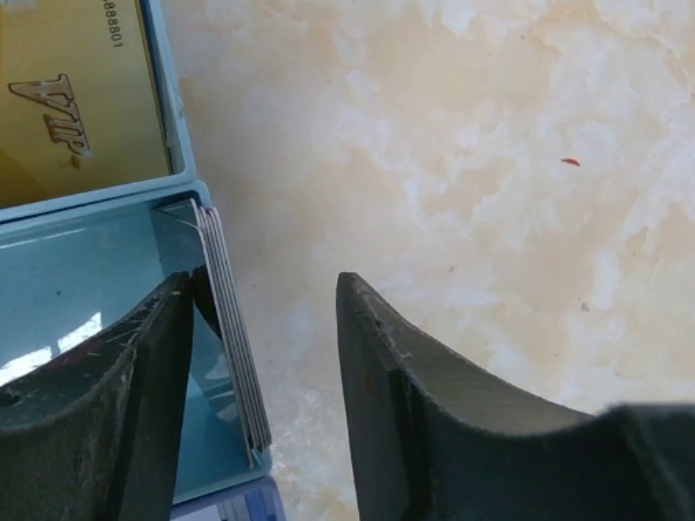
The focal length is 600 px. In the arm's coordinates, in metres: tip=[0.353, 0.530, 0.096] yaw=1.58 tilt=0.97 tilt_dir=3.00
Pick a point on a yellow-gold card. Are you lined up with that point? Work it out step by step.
Yellow-gold card: pixel (15, 4)
Where the gripper would land if it went straight down: (227, 273)
Gap right in the image ≈ -0.062 m
Gap up in the image ≈ 0.068 m
Image right, in the arm's axes = (cos(yaw), sin(yaw)) = (cos(1.58), sin(1.58)) = (-0.009, 1.000)
Image up, in the arm's axes = (-sin(yaw), cos(yaw)) = (-1.000, -0.009)
Move = gap right × image right + gap up × image up = -0.062 × (-0.009, 1.000) + 0.068 × (-1.000, -0.009) = (-0.067, -0.063) m
Goal = tip + move = (0.353, 0.530) + (-0.067, -0.063) = (0.286, 0.467) m
Distance to move = √((-0.067)² + (-0.063)²) = 0.092 m
Lined up (within 0.02 m)? 0.092 ≥ 0.02, so no
